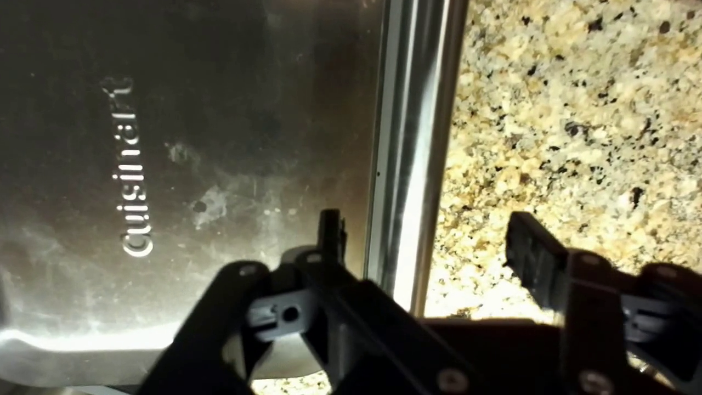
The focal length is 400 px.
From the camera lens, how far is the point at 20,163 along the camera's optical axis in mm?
167

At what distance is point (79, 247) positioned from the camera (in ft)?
0.601

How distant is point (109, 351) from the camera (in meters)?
0.208

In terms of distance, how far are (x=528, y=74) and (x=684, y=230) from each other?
0.739 ft

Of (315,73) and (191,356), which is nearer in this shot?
(191,356)

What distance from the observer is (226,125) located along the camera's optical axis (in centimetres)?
17.2

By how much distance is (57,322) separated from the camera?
0.651 ft

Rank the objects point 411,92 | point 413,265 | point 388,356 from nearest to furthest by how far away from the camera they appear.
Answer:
point 388,356, point 411,92, point 413,265

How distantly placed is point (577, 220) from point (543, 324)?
0.318 m

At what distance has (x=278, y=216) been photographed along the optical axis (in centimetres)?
19.2

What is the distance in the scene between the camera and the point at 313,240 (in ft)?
0.668

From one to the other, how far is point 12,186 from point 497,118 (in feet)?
1.034

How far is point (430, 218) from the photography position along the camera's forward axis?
14.2 centimetres

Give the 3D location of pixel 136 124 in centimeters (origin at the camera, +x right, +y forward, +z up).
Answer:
(-9.0, 16.7, 3.1)

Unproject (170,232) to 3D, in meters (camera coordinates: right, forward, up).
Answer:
(-0.084, 0.185, -0.016)

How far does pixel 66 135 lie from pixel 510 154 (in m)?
0.310

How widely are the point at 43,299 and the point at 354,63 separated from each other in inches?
7.30

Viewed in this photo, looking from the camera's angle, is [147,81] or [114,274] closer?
[147,81]

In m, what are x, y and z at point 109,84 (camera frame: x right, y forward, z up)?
(-0.097, 0.160, 0.046)

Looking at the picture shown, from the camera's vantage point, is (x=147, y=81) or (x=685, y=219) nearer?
(x=147, y=81)

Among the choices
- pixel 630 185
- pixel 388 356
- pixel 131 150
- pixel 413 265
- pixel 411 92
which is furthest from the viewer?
pixel 630 185

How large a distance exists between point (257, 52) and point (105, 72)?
0.195 ft

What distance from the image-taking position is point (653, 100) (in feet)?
1.105
